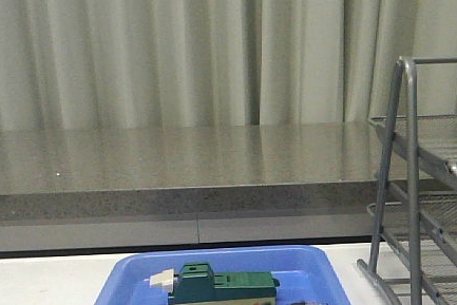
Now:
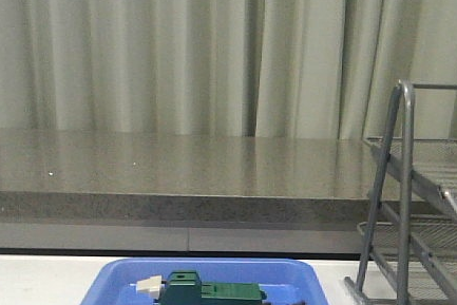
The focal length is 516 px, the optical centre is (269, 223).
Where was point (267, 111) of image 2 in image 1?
[270, 98]
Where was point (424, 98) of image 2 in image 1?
[427, 75]
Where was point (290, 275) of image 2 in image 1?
[303, 261]
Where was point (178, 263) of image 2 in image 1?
[190, 255]
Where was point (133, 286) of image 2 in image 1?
[147, 281]
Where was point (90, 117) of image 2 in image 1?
[94, 116]
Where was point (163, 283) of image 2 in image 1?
[175, 276]
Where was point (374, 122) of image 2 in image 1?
[378, 104]
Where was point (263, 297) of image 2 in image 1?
[276, 284]
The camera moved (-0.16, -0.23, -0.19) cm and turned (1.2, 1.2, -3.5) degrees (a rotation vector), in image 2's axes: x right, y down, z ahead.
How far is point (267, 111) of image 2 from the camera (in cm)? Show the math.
Same point in image 1: (270, 98)
Lens distortion: small
Without the rotation = (270, 98) rotated by (-1.2, -1.2, 3.5) degrees = (266, 109)
Shift in y = 109 - 111 = -2 px, too small to triangulate
Depth by eye: about 126.3 cm
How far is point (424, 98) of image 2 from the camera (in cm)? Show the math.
Same point in image 1: (427, 75)
Lens distortion: small
Without the rotation = (427, 75) rotated by (-1.2, -1.2, 3.5) degrees = (423, 97)
Shift in x = 423 - 424 = -1 px, too small to triangulate
Depth by eye: about 130.1 cm
